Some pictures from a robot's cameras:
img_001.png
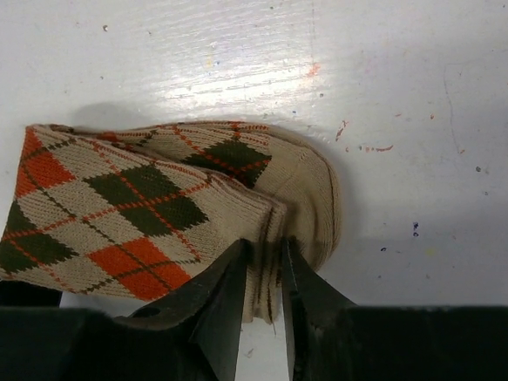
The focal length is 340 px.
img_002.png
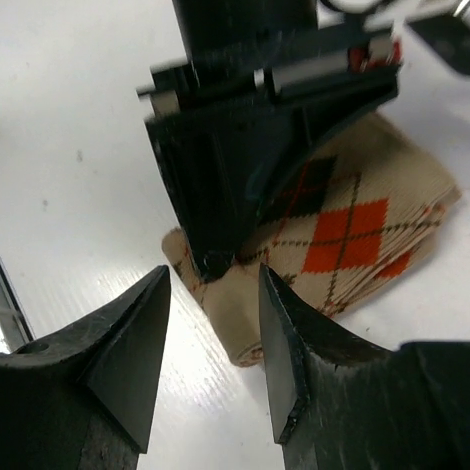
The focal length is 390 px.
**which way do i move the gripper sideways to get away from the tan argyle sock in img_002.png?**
Left

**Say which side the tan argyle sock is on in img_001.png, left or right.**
Left

